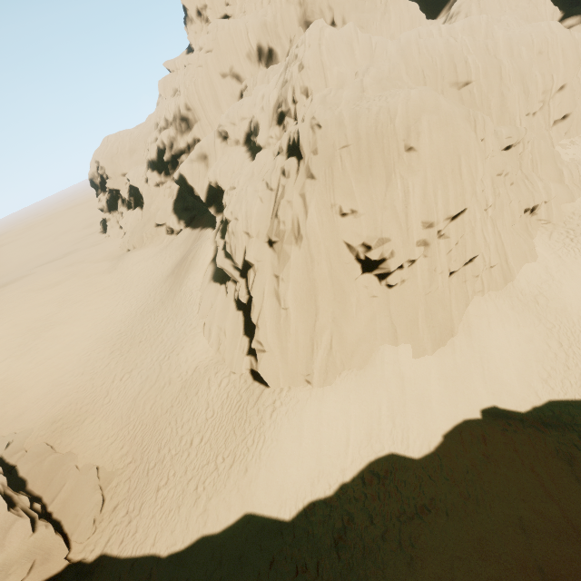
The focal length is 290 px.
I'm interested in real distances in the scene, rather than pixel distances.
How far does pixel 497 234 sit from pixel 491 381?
9.30 meters

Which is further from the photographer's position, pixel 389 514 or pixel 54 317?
pixel 54 317

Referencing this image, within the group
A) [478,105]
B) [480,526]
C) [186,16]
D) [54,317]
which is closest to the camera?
[480,526]

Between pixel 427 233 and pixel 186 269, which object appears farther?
pixel 186 269

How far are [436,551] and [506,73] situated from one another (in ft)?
100

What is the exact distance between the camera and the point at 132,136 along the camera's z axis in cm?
5403

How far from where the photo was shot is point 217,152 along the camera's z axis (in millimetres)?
28234

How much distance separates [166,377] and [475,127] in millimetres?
20713

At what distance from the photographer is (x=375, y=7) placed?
3128cm

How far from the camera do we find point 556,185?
21359 mm

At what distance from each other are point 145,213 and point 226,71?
829 inches

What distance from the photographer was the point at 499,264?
16.2m

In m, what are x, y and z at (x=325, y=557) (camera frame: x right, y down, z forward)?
(1.07, 8.19, 8.90)

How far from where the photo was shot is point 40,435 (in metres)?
15.6

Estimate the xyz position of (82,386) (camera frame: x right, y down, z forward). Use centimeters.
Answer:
(-1303, 599, 1817)

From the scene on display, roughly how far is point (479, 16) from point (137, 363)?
1541 inches

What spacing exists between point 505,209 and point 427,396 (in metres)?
13.8

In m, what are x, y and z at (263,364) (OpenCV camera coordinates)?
(-1.22, 3.38, 13.26)

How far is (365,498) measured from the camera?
388 inches

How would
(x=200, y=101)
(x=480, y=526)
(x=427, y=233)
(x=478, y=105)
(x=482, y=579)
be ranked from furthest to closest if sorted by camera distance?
1. (x=200, y=101)
2. (x=478, y=105)
3. (x=427, y=233)
4. (x=480, y=526)
5. (x=482, y=579)

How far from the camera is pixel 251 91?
32.0 metres

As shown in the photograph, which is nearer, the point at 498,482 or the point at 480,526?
the point at 480,526

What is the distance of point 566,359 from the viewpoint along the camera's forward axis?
1288 centimetres
